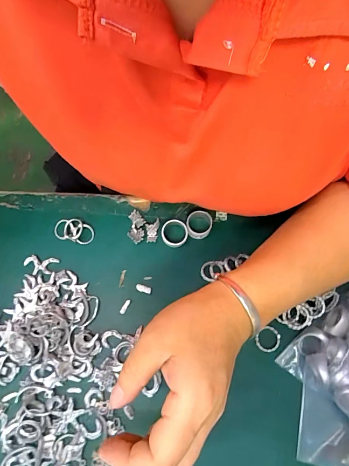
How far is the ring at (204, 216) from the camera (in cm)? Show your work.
Edge pixels: (199, 210), (199, 239)
Actual size ≈ 3.2 cm
Size in pixels = 239 - 210 = 29 px
Focal length ≈ 310 px
Depth = focal length × actual size / size in pixels = 310 × 3.2 / 29 = 34.2 cm
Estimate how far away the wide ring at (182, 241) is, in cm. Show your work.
Edge pixels: (174, 219), (174, 247)
Actual size ≈ 3.1 cm
Size in pixels = 247 - 219 = 28 px
Depth = focal length × actual size / size in pixels = 310 × 3.1 / 28 = 34.3 cm
